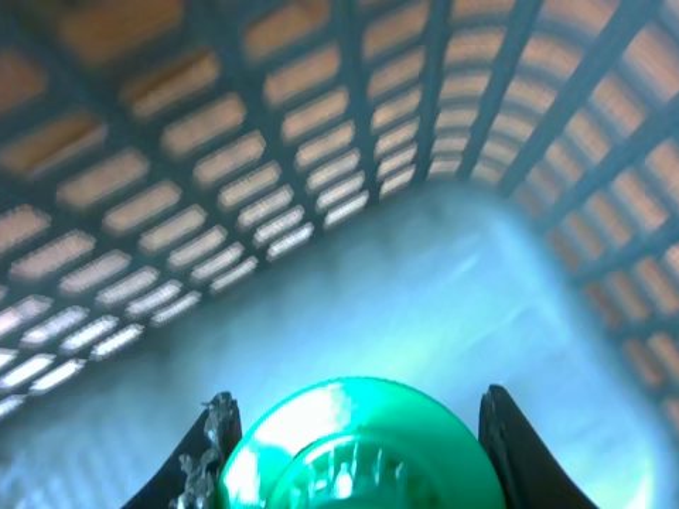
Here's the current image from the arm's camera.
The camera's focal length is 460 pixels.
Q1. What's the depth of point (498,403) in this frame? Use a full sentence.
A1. Seen from the camera, point (498,403) lies at a depth of 8.1 centimetres.

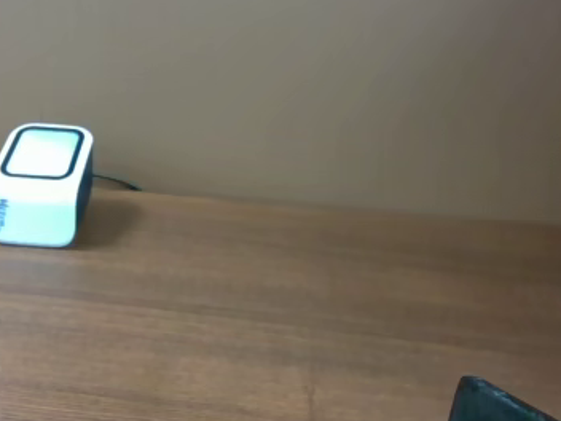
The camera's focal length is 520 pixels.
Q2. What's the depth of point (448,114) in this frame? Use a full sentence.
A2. Seen from the camera, point (448,114) lies at a depth of 62.1 centimetres.

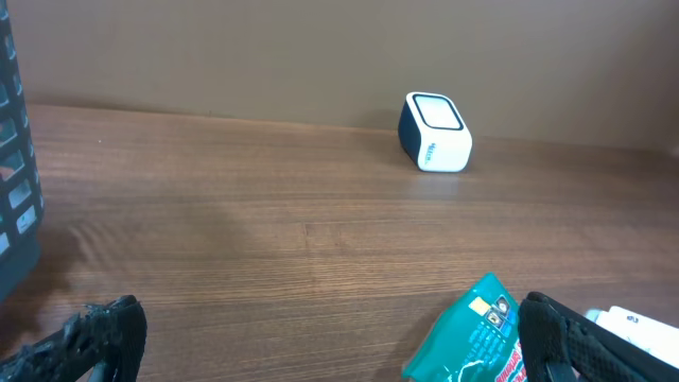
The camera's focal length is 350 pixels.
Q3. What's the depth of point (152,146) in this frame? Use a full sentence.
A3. Seen from the camera, point (152,146) lies at a depth of 46.1 centimetres.

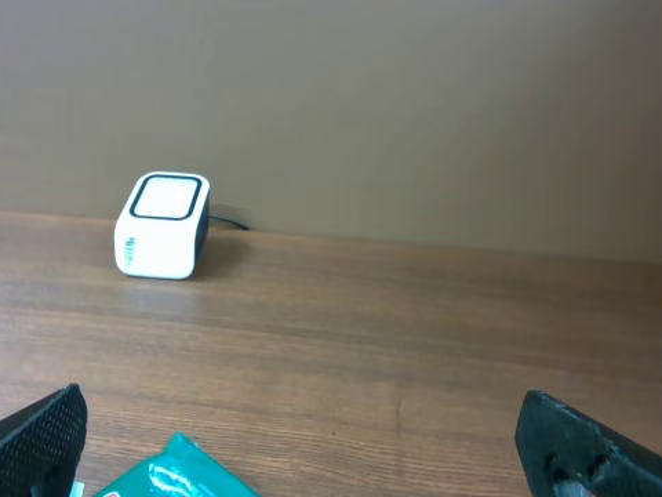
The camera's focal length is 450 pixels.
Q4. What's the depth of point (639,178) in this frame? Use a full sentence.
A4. Seen from the camera, point (639,178) lies at a depth of 61.0 centimetres.

